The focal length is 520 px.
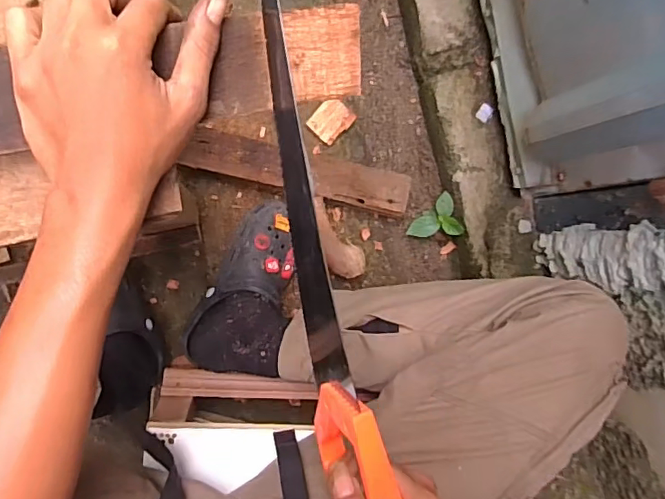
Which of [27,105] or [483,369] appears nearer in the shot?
[27,105]

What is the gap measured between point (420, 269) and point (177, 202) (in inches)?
22.49

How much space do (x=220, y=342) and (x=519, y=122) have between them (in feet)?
1.66

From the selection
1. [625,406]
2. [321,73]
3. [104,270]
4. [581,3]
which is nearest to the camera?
[104,270]

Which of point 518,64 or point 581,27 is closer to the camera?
point 581,27

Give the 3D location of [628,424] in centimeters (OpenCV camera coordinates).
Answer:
(37.8, 22.6, 69.8)

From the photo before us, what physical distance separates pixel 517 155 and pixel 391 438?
0.45 metres

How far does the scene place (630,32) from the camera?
0.53m

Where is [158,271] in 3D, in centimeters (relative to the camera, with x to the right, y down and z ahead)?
(-25.6, 3.2, 74.4)

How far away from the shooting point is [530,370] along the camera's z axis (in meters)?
0.53

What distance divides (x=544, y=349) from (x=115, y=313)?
1.571ft

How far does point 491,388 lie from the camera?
0.53 m

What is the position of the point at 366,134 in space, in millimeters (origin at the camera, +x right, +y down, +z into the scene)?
(52, -180, 821)

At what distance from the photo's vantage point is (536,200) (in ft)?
2.48

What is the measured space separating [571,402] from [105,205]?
45.9 cm

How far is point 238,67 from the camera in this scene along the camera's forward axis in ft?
1.03

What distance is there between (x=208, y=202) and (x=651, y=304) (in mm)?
578

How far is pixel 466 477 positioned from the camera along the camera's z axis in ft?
1.64

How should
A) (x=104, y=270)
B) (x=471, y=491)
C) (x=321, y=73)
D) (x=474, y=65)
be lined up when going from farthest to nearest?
(x=474, y=65) > (x=471, y=491) > (x=321, y=73) > (x=104, y=270)

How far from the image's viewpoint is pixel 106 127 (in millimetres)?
269

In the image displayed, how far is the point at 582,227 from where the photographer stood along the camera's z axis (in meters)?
0.68

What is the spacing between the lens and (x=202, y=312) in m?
0.70

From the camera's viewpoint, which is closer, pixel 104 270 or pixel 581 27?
pixel 104 270
